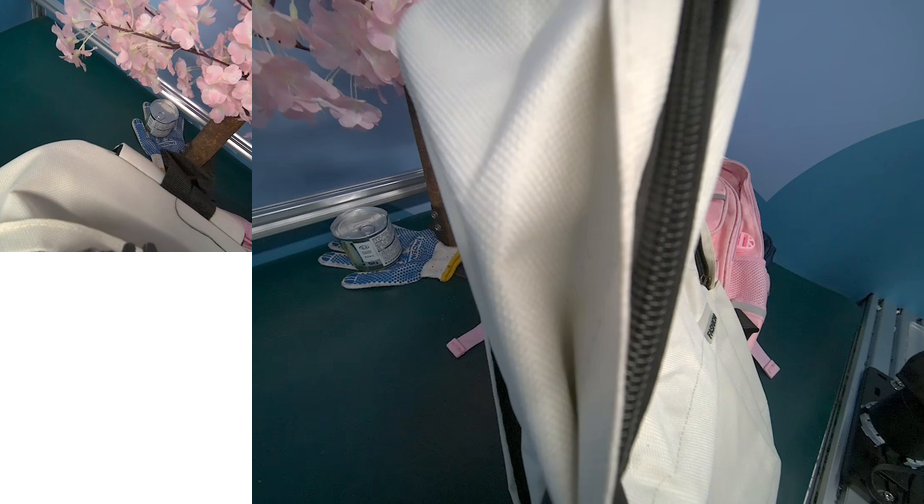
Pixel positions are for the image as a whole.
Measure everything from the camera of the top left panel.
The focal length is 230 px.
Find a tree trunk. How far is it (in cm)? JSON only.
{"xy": [213, 140], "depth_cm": 47.0}
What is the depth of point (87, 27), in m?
0.303
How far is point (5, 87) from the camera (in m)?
0.603
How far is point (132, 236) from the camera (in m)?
0.131
